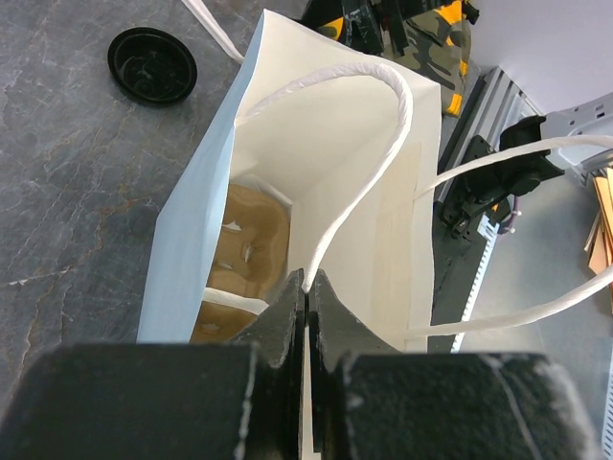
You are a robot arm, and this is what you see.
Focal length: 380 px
Q1. Camera-to-spot at pixel (99, 17) range? Reply in plain English.
A1. The image puts the spot at pixel (99, 17) at a depth of 41.2 cm.

Q2. Tell me the distance between the spot at pixel (102, 276) and the spot at pixel (433, 21). Reply in plain English.
A2. Measured in 3D, the distance from the spot at pixel (102, 276) to the spot at pixel (433, 21) is 62.5 cm.

Q3. How far off is the spot at pixel (102, 276) from whoever took this picture? Reply in plain English.
A3. From the lens, the spot at pixel (102, 276) is about 35.3 cm away.

Q4. Tell which is farther away: the spot at pixel (70, 30) or the spot at pixel (476, 120). Reply in plain English.
A4. Comparing how far the spot at pixel (70, 30) and the spot at pixel (476, 120) are from the camera, the farther is the spot at pixel (476, 120).

Q5. What is the distance between the camera and the spot at pixel (433, 21)? Reply in plain English.
A5. The image puts the spot at pixel (433, 21) at a depth of 62.4 cm.

Q6. Give an estimate of the distance between the spot at pixel (123, 332) and the spot at pixel (99, 17). Reply in plain English.
A6. The distance from the spot at pixel (123, 332) to the spot at pixel (99, 17) is 34.2 cm.

Q7. How far is the spot at pixel (123, 332) from where the picture was taken? Reply in plain English.
A7. The image puts the spot at pixel (123, 332) at a depth of 35.0 cm.

